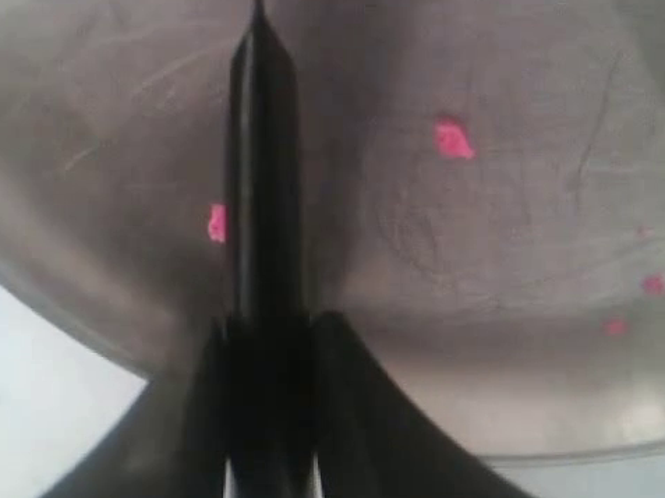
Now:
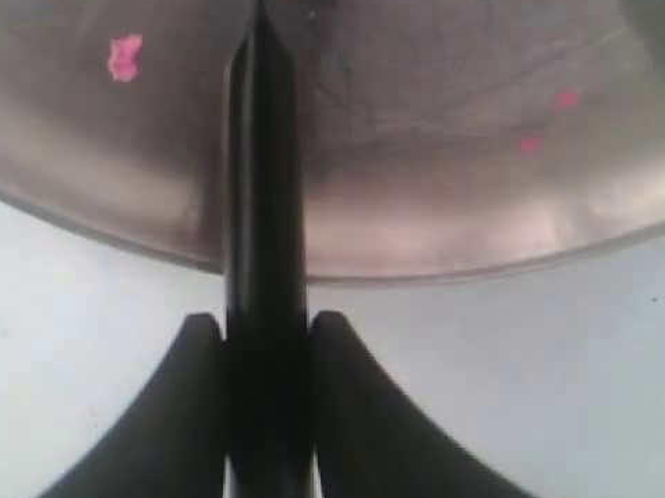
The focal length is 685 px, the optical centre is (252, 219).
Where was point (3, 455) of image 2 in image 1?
out of view
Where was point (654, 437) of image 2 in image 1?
out of view
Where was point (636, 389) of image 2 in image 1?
out of view
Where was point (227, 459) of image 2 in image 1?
on the gripper
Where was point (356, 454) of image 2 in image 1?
on the gripper
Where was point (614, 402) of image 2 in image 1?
out of view
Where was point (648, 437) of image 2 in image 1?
out of view
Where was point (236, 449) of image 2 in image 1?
on the gripper
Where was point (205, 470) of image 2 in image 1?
on the gripper
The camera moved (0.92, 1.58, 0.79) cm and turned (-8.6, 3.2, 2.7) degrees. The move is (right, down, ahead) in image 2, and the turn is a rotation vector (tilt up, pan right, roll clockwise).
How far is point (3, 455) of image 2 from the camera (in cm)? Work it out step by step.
In image 1: out of view, so can't triangulate
Depth by eye ~ 20.1 cm
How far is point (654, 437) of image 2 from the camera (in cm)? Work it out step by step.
In image 1: out of view, so can't triangulate
Depth by eye ~ 18.6 cm
